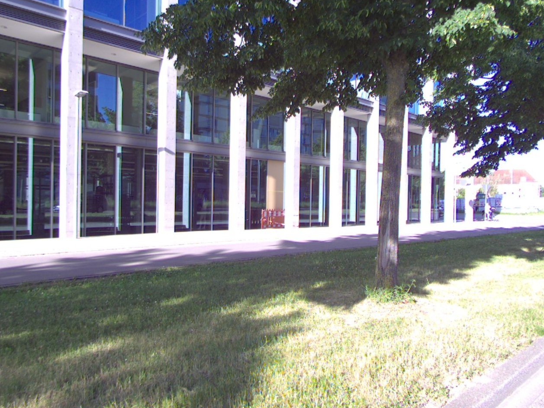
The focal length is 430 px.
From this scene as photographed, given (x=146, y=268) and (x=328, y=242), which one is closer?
(x=146, y=268)

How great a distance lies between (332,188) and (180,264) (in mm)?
15968

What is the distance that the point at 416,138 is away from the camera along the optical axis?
114 feet

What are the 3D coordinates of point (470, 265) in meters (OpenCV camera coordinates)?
(4.46, 1.34, 10.37)

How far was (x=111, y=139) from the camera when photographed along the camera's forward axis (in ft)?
53.1

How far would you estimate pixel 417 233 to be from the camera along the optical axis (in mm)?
20810

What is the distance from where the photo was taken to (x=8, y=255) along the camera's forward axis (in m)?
9.41

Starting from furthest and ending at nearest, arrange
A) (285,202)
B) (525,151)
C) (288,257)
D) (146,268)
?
1. (285,202)
2. (525,151)
3. (288,257)
4. (146,268)

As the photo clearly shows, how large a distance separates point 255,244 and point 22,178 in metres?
8.36

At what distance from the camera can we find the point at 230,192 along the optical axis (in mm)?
18912

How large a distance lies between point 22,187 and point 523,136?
1659 cm

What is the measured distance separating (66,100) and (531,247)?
629 inches

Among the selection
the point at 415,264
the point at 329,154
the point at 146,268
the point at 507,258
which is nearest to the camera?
the point at 146,268

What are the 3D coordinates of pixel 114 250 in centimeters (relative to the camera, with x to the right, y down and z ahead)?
(-416, 119, 1099)

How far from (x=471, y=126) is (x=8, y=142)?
76.6 feet

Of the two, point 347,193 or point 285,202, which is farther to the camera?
point 347,193

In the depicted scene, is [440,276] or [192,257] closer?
[440,276]

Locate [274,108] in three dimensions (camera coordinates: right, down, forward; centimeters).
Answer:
(2, -176, 827)

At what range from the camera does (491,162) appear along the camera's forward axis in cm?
1512

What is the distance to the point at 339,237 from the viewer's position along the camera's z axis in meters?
17.2

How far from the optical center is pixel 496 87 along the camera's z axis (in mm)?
14681

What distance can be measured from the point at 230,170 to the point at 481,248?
995cm

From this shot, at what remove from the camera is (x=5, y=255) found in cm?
939
